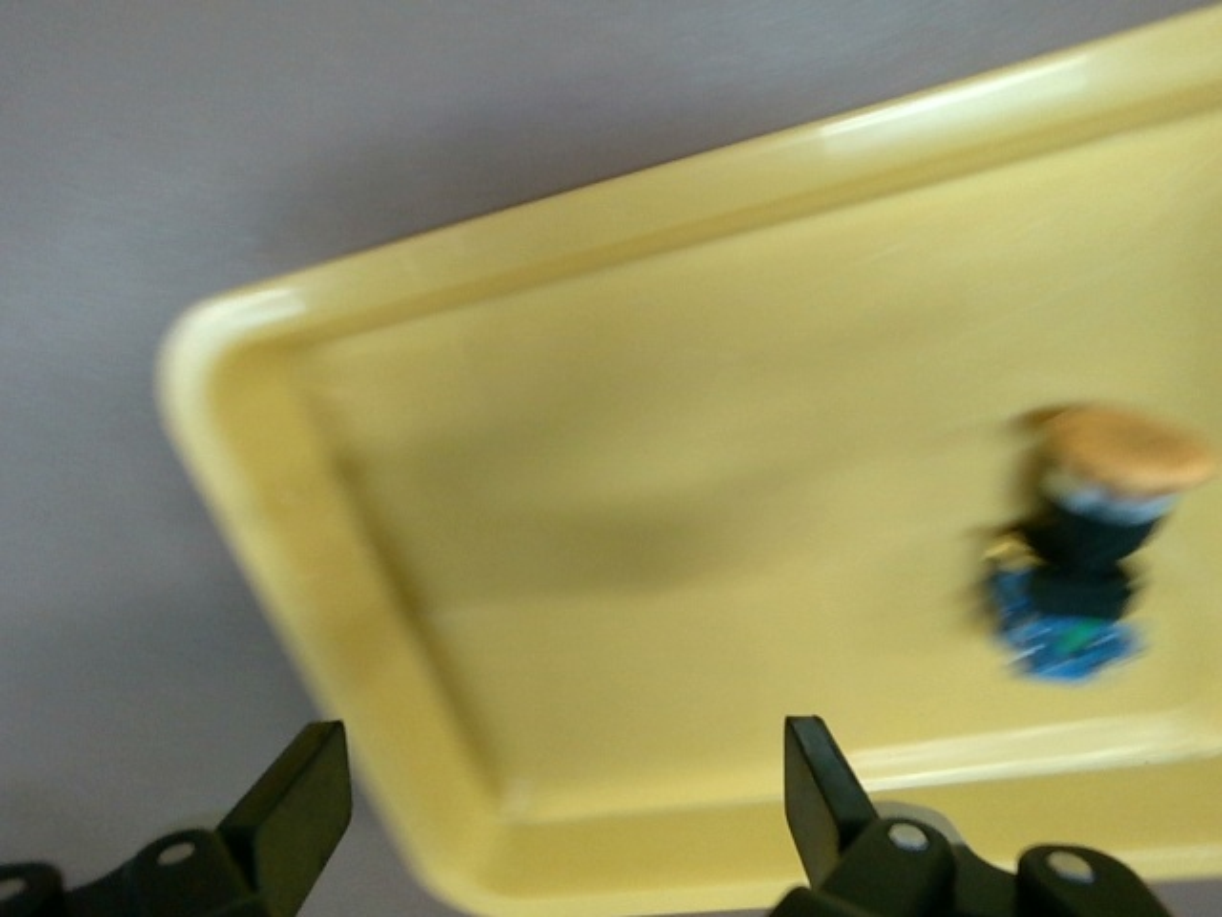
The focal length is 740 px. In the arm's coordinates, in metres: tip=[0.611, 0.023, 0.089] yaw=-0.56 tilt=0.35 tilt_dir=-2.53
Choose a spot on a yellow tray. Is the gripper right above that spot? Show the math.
Yellow tray: at (613, 476)
Spot straight below the gripper: (617, 526)
Error right in the picture ~ -0.001 m
Error up in the picture ~ 0.018 m
Picture right, in the arm's axes = (cos(yaw), sin(yaw)) = (cos(-0.56), sin(-0.56)) = (0.847, -0.531)
Picture up, in the arm's axes = (-sin(yaw), cos(yaw)) = (0.531, 0.847)
Move = error right * picture right + error up * picture up = -0.001 * (0.847, -0.531) + 0.018 * (0.531, 0.847) = (0.009, 0.016) m
Target = tip + move = (0.611, 0.023) + (0.009, 0.016) = (0.620, 0.039) m
Distance to move = sqrt(0.009**2 + 0.016**2) = 0.018 m
Lined up (within 0.02 m)? 0.018 < 0.02, so yes
